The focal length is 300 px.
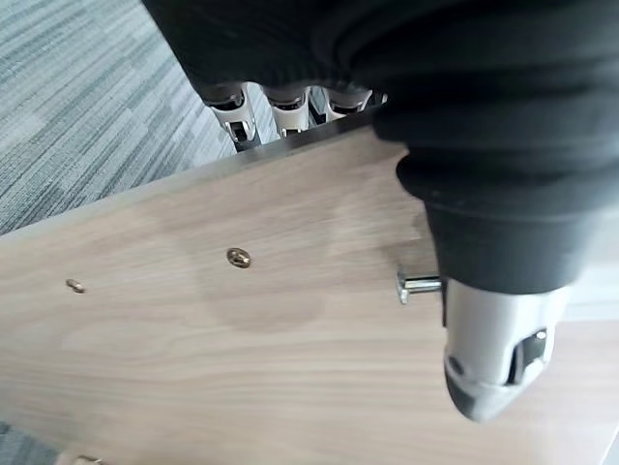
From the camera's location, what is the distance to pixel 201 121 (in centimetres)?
114.4

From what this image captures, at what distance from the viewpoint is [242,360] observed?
0.19 meters

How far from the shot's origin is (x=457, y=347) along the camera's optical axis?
3.07 inches

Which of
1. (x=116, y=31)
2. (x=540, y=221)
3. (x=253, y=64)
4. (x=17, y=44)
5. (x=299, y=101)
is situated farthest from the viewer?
(x=116, y=31)

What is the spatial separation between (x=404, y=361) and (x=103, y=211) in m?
0.16

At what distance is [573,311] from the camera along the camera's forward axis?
0.12 metres

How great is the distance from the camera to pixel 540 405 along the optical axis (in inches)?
5.88

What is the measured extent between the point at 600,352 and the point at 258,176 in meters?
0.15

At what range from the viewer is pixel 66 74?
73.2cm

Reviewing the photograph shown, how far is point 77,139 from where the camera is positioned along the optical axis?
729mm

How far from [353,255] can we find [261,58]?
2.87 inches

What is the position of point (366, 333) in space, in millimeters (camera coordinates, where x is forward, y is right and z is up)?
(143, 23, -40)

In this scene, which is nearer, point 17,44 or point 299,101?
point 299,101

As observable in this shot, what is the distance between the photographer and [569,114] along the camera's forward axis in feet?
0.15

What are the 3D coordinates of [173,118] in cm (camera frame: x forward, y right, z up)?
(101.7, -48.1, 43.8)

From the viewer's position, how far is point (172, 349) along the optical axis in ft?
0.64

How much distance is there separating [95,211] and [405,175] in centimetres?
14.5

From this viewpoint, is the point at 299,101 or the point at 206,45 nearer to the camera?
the point at 206,45

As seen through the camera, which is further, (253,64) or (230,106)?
(230,106)

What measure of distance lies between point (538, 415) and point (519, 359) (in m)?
0.12

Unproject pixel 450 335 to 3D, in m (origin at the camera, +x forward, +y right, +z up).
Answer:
(0.080, 0.035, -0.023)

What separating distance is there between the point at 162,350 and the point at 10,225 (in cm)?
63.6

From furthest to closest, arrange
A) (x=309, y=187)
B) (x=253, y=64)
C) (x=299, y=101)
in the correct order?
(x=299, y=101) > (x=309, y=187) > (x=253, y=64)
